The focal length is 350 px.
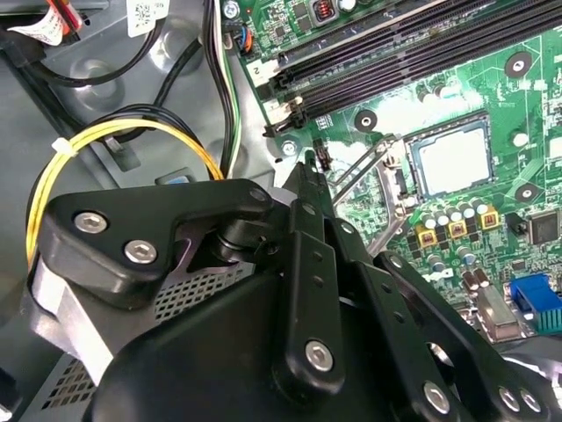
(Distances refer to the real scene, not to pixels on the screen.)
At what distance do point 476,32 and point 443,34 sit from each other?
0.050 ft

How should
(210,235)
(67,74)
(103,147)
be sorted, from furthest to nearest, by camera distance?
(103,147) → (67,74) → (210,235)

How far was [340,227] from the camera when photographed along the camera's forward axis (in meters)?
0.127

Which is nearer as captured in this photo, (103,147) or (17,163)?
(17,163)

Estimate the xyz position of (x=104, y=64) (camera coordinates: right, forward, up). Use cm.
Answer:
(-9.6, 18.8, 7.9)

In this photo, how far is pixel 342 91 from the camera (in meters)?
0.174

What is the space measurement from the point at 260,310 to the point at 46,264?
45 mm

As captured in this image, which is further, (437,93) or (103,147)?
(103,147)

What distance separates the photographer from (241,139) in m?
0.203

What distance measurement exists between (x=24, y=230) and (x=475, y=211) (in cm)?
23.6

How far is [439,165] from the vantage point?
0.619ft

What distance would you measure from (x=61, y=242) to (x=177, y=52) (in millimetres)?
147

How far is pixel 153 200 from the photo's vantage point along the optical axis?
0.088 metres

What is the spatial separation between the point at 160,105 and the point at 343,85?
4.00 inches

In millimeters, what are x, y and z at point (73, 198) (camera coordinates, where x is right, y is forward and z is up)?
(-46, 76, 2)

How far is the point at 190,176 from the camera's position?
8.69 inches

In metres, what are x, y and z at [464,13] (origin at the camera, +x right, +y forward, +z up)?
(0.084, 0.156, 0.089)

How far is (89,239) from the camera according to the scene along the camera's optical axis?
0.068 meters

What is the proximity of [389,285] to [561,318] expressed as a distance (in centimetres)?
19.2

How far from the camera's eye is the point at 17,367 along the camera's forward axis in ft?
0.450

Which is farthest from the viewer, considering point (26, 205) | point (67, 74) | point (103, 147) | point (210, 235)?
point (103, 147)

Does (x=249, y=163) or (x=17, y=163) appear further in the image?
(x=249, y=163)

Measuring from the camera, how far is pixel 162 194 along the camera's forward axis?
9.2cm
